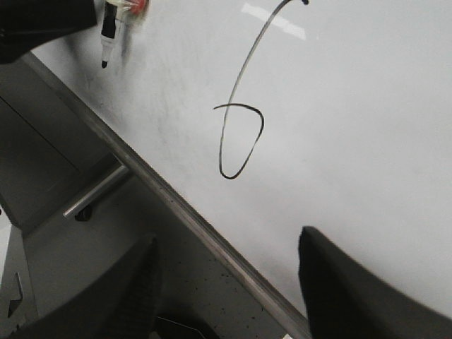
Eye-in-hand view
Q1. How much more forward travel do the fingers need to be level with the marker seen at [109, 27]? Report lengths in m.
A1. The along-axis distance from the fingertips to the marker seen at [109, 27] works out to 0.236 metres.

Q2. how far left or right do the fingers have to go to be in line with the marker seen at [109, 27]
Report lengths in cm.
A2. Compared with the fingertips, the marker seen at [109, 27] sits off to the side by 10.4 centimetres left.

